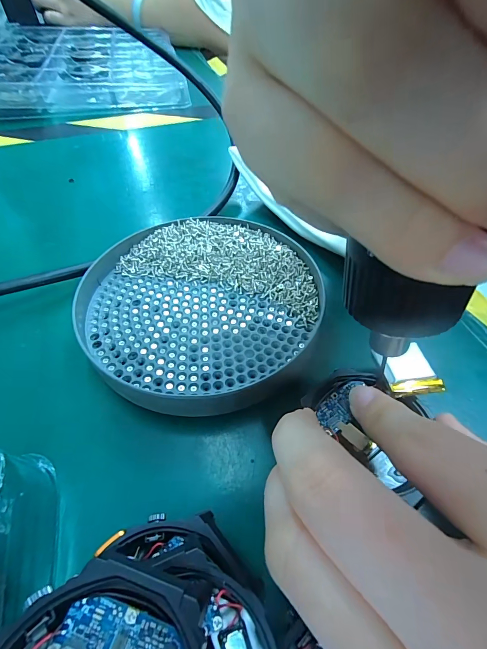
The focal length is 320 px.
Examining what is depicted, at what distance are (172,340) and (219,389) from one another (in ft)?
0.11

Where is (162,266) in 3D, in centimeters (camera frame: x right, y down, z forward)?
(-4.4, -3.1, 17.4)

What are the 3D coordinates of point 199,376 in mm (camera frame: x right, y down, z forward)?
(-19, 22, 134)

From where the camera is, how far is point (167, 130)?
0.33 metres

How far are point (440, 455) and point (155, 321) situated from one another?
4.83 inches

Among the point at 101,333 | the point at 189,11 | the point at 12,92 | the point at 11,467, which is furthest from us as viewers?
the point at 189,11

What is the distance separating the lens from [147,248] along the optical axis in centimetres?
17.8

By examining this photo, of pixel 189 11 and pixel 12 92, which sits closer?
pixel 12 92

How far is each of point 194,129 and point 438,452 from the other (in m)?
0.36

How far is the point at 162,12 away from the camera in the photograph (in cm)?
52.4

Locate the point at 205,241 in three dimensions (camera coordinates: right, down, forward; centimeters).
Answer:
(-2.1, -4.5, 17.9)

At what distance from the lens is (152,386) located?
0.429 ft

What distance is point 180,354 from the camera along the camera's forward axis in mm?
141

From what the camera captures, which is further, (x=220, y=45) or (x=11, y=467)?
(x=220, y=45)

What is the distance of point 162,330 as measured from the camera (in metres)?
0.15

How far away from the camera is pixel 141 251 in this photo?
17.8 centimetres

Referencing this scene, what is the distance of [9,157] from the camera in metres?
0.31

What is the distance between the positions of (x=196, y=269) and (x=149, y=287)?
2.6 cm

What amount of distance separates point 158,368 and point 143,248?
0.08 meters

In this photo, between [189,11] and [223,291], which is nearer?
[223,291]

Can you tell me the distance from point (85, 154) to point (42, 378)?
271mm

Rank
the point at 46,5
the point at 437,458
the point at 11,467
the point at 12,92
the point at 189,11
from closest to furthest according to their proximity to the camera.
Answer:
the point at 437,458 < the point at 11,467 < the point at 12,92 < the point at 189,11 < the point at 46,5

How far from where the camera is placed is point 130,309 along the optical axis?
6.24 inches
